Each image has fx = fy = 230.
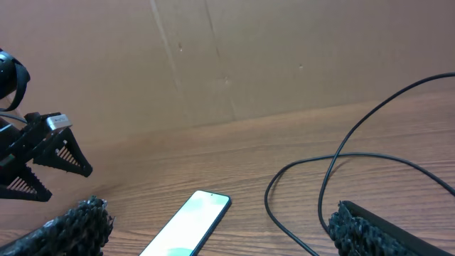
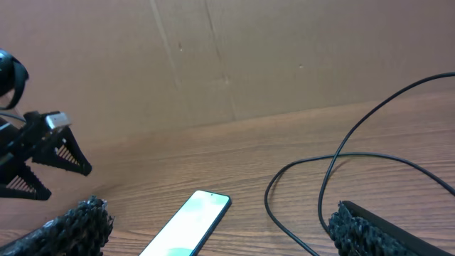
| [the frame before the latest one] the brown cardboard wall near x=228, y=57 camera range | 592 millimeters. |
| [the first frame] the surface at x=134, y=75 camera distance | 678 millimeters. |
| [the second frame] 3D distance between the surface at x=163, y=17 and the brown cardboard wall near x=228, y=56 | 192 millimeters. |
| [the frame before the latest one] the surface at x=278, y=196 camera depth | 354 millimeters. |
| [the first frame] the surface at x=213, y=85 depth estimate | 634 millimeters. |
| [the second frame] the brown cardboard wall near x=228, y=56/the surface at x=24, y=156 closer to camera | The surface at x=24, y=156. |
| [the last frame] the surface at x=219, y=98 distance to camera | 645 millimeters. |
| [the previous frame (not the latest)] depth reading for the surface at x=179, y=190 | 435 millimeters. |
